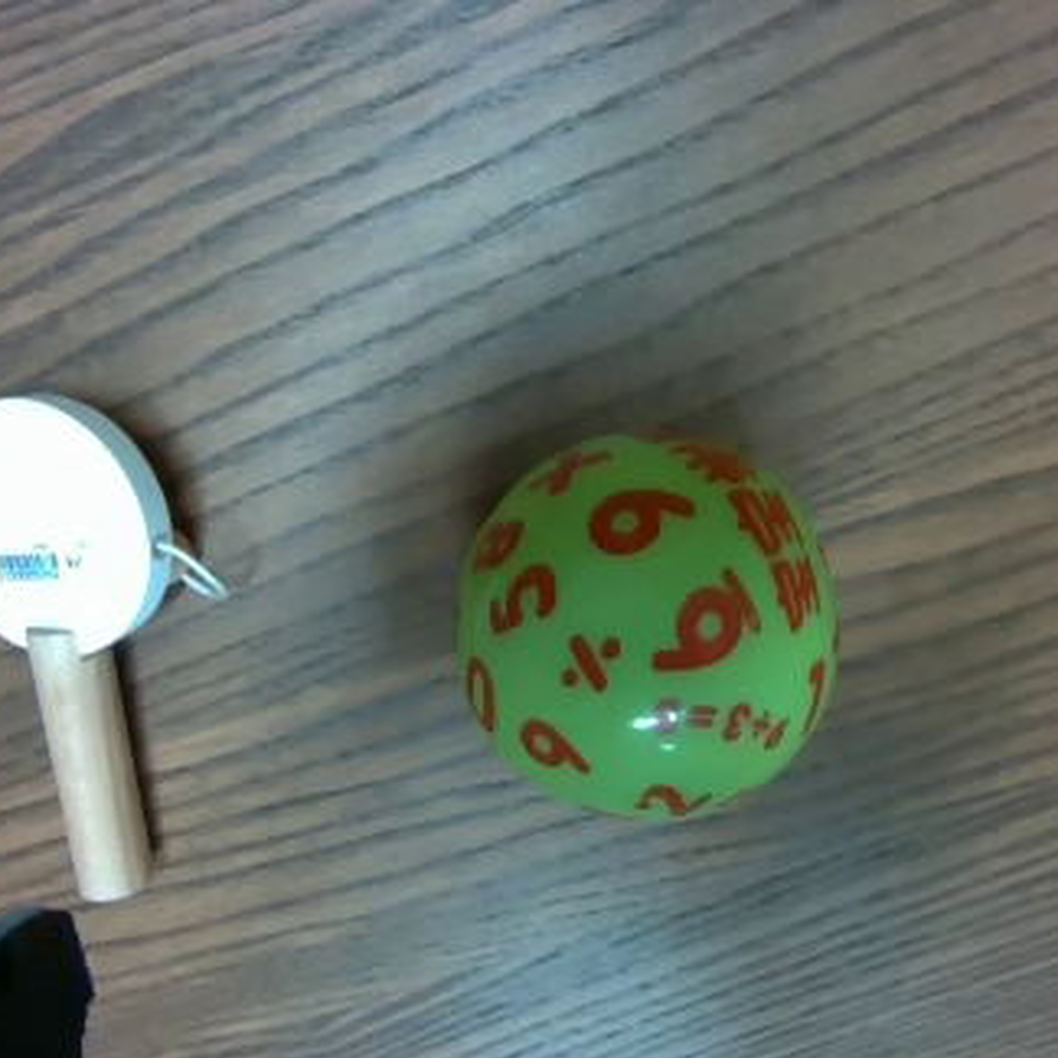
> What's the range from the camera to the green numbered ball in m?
0.153
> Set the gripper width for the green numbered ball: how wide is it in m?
0.059
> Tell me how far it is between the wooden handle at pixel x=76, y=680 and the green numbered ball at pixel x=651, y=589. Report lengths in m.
0.122
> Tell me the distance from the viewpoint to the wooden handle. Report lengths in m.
0.206
